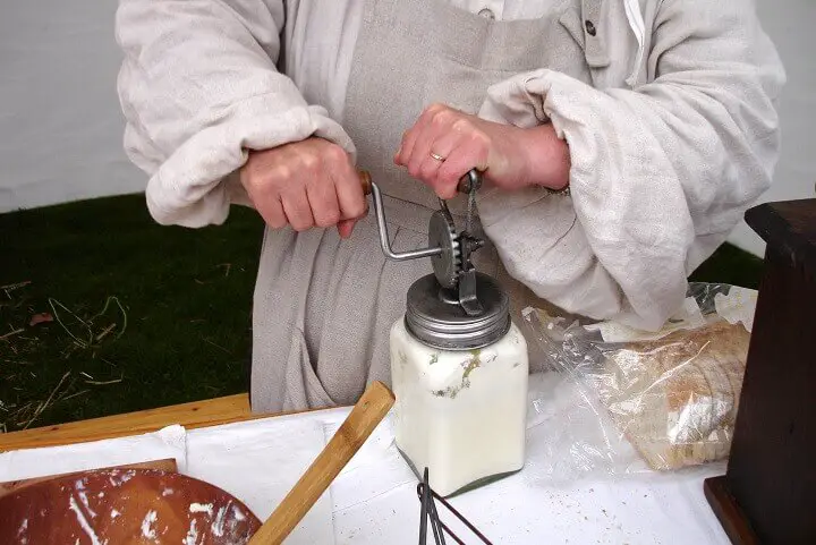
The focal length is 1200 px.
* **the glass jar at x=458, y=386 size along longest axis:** 0.187 m
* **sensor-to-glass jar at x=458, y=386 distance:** 1.018 m
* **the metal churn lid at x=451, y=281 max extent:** 0.176 m
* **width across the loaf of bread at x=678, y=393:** 0.136 m
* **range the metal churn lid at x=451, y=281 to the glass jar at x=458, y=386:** 0.089 m
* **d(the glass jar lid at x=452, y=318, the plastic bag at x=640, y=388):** 0.242 m
